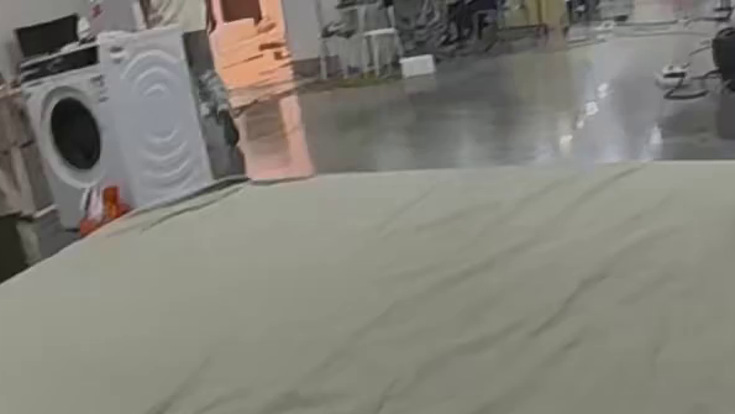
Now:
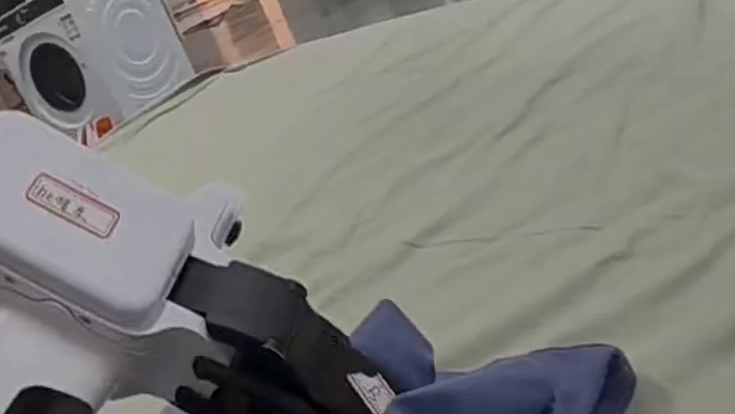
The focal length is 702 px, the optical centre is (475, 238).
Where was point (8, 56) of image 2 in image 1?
[31, 99]
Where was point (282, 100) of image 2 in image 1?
[311, 235]
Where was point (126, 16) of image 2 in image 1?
[154, 92]
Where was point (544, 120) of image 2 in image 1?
[581, 323]
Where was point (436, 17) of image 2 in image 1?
[472, 180]
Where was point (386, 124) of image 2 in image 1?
[419, 290]
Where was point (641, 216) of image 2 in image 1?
out of view
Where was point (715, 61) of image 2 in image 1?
out of view
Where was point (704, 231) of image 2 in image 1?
out of view
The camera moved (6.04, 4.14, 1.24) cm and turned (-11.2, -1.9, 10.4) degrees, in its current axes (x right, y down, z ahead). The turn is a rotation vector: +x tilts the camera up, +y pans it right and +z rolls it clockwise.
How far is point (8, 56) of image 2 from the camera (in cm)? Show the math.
Match in image 1: (31, 99)
Lens distortion: too large to triangulate
Depth by eye ≈ 268.5 cm
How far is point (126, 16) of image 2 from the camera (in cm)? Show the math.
Match in image 1: (154, 92)
Lens distortion: too large to triangulate
Depth by eye ≈ 279.7 cm
